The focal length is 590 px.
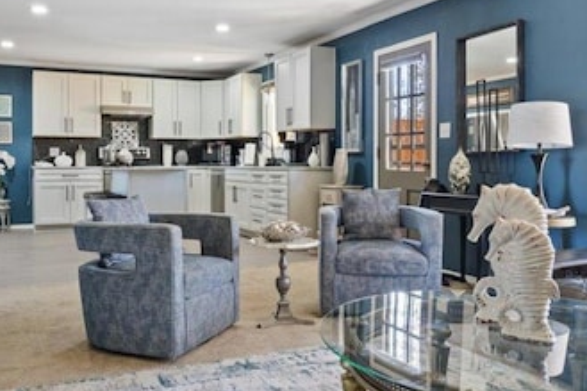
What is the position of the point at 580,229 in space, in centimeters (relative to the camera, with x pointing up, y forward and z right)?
(-22, 395, 189)

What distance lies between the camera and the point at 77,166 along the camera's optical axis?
8.82 meters

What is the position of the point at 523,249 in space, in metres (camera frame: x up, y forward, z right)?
(-0.15, 1.70, 0.65)

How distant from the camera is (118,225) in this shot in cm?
290

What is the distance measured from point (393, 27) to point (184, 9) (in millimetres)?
2072

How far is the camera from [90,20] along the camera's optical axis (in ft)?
20.3

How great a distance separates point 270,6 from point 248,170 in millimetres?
2620

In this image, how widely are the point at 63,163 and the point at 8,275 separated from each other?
13.1 ft

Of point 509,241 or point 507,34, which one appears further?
point 507,34

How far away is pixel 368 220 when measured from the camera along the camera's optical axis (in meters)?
4.16

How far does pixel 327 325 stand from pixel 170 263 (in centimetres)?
125

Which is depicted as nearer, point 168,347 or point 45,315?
point 168,347

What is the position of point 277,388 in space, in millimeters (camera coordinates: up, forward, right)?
(-835, 2599, -72)

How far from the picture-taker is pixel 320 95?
6791 mm

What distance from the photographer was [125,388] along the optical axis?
2.59 m

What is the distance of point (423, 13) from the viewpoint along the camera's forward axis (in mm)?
5402

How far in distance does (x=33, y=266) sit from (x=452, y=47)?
14.2 ft

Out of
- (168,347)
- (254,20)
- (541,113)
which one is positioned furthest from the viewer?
(254,20)

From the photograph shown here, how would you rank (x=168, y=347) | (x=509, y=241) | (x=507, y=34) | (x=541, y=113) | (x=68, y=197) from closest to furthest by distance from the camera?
(x=509, y=241) < (x=168, y=347) < (x=541, y=113) < (x=507, y=34) < (x=68, y=197)

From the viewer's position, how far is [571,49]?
13.0 ft

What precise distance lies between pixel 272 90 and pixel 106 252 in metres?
5.58

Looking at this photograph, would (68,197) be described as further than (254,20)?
Yes

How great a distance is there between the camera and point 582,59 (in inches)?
153
